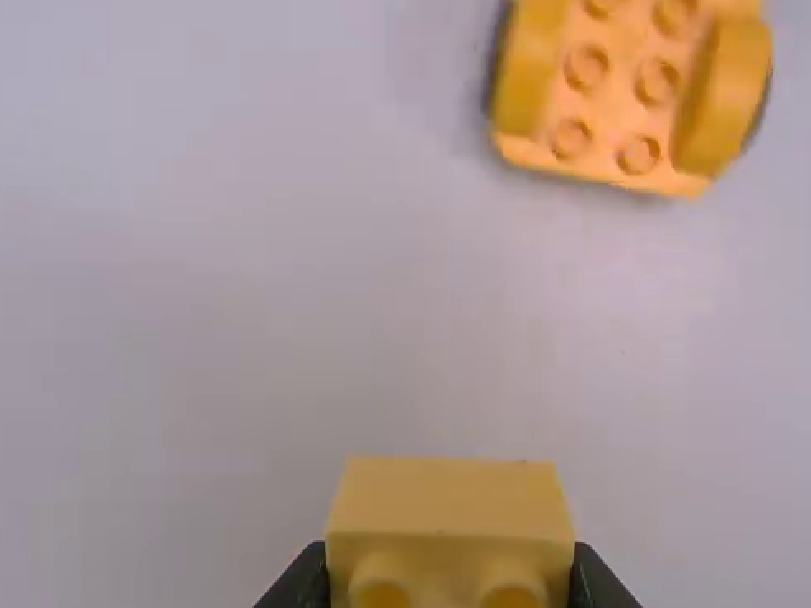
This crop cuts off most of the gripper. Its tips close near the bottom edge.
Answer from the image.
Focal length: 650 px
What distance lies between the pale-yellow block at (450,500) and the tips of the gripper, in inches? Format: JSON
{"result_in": 0.5}
